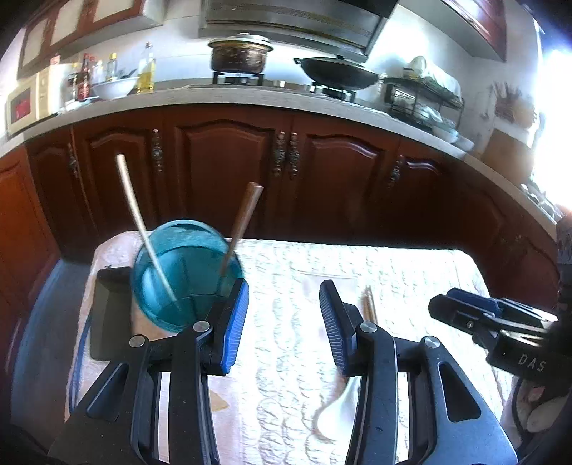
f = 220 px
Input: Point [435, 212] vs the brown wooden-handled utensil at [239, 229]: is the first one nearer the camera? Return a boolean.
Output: False
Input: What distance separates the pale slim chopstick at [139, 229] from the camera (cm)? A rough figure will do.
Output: I'd say 20 cm.
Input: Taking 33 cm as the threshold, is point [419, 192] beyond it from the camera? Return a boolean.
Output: True
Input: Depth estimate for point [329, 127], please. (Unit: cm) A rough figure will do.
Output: Depth: 63 cm.
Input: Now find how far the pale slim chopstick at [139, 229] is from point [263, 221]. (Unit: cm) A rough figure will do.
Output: 63 cm or so.
